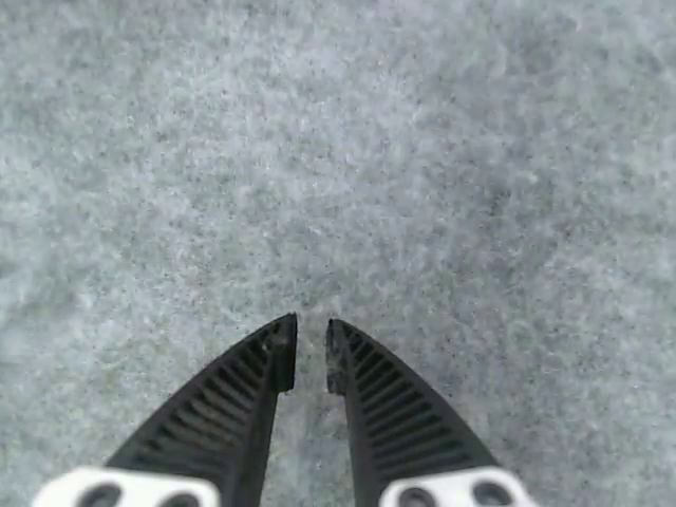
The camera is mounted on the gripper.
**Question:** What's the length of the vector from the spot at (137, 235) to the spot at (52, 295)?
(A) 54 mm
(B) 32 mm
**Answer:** B

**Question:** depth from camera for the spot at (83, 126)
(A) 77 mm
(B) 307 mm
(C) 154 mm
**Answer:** C

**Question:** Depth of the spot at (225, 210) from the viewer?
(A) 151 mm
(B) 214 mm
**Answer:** A

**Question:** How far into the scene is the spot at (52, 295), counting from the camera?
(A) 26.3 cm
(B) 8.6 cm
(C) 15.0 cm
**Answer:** C

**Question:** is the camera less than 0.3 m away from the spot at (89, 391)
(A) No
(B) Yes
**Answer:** B

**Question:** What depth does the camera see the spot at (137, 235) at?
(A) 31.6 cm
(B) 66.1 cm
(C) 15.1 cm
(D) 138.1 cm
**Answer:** C

